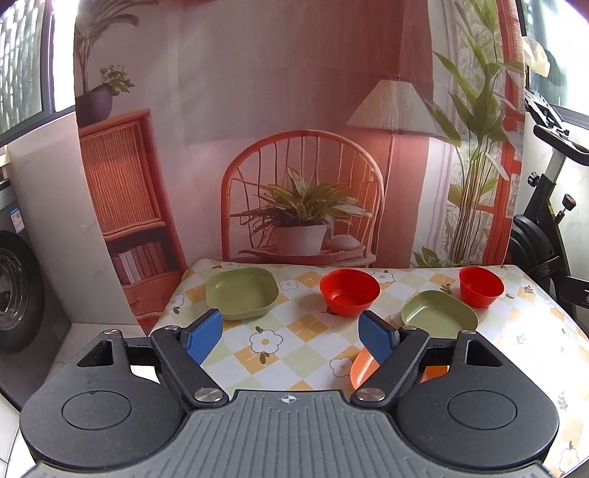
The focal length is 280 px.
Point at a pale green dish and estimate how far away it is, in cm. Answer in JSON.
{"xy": [246, 292], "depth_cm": 58.6}
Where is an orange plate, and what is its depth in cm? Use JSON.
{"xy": [364, 364], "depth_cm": 39.6}
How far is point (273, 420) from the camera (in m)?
0.052
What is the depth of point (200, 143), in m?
0.558
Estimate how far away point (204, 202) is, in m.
0.641
